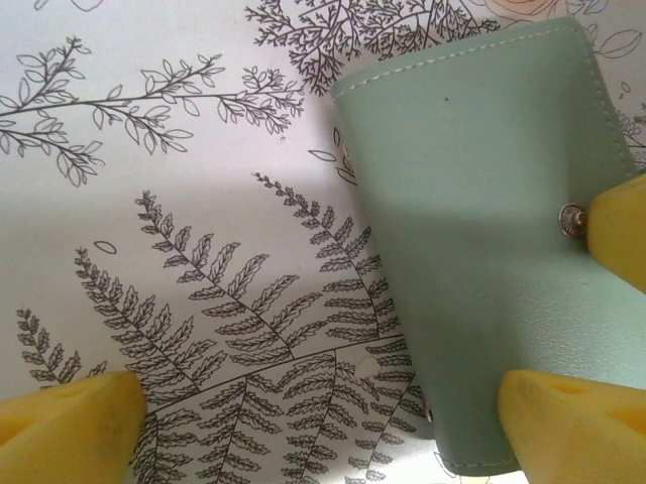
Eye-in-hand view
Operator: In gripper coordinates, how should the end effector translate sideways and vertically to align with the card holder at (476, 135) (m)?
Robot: right: 0.035, up: 0.053
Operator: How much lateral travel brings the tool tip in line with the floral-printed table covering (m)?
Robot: left: 0.037
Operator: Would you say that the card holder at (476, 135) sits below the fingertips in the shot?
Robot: no
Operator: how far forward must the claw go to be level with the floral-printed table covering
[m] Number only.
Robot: 0.019
